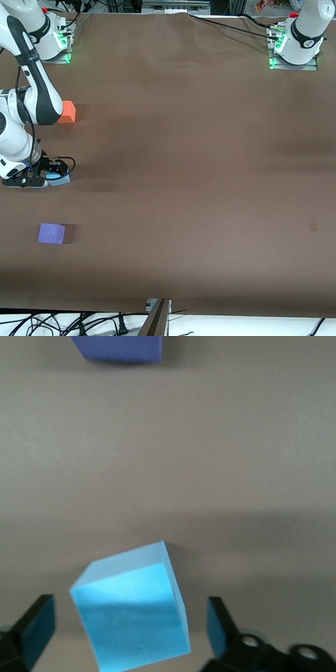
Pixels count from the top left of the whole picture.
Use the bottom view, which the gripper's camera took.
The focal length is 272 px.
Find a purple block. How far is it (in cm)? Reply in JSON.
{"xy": [118, 346], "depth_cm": 17.7}
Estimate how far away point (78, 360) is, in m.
0.207
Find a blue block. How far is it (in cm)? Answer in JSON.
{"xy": [132, 612], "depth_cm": 15.5}
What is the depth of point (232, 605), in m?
0.222
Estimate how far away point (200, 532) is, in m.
0.217
